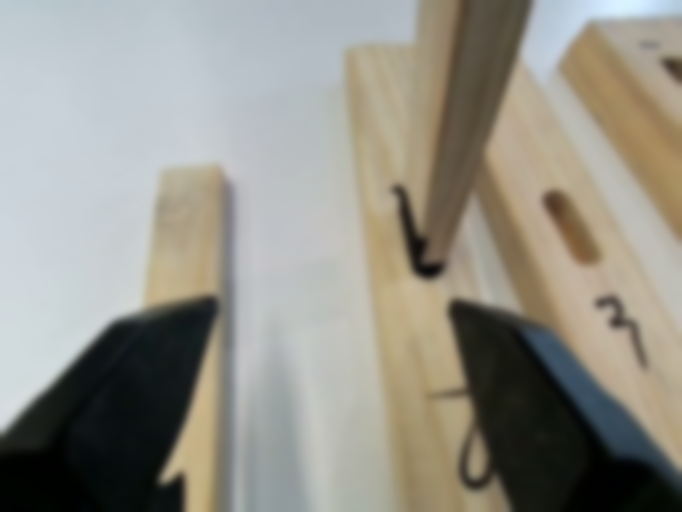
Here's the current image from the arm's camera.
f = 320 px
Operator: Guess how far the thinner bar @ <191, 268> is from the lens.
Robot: About 5.3 inches.
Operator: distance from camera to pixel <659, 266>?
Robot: About 6.0 inches.
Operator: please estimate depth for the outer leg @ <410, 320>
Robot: About 4.6 inches.
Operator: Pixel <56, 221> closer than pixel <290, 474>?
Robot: Nope.
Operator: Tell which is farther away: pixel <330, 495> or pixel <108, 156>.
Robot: Pixel <108, 156>.
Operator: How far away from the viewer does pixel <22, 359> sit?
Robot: About 5.1 inches.
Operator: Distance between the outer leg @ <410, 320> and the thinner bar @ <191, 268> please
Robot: About 3.6 inches.
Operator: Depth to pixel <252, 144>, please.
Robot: About 7.0 inches.
